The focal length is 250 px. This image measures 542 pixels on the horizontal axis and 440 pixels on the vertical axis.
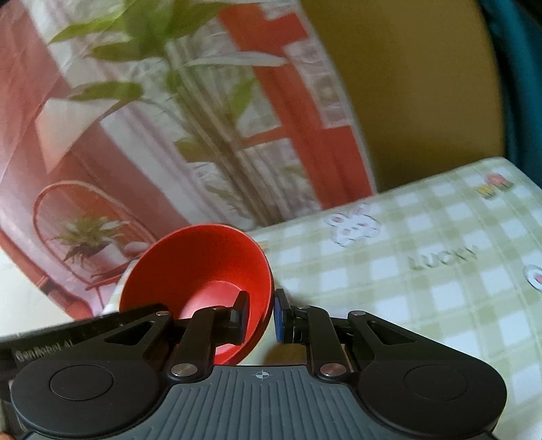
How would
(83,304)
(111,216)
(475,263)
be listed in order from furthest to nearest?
(83,304), (111,216), (475,263)

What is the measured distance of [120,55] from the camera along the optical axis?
292mm

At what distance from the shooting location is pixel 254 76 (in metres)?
0.33

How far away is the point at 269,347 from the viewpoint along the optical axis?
10.71 inches

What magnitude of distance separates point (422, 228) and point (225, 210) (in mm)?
378

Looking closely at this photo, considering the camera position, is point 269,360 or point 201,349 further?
point 269,360

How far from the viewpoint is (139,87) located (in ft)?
1.10

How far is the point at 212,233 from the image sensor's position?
7.24 inches

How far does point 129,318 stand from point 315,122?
1.193 feet

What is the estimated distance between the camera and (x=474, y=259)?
21.6 cm

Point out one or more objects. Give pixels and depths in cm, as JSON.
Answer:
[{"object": "red bowls", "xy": [203, 267], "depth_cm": 20.0}, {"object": "green checked cloth", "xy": [423, 271], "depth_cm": 24.9}]

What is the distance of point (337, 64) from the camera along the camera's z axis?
0.31 m

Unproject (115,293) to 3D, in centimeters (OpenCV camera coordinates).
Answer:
(-37.3, 14.9, 57.0)

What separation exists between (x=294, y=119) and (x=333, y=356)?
0.38 m

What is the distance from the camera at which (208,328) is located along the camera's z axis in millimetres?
81

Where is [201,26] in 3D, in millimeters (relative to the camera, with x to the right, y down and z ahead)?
(-85, -310, 270)

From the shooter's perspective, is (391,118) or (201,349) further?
(391,118)

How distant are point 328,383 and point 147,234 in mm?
630
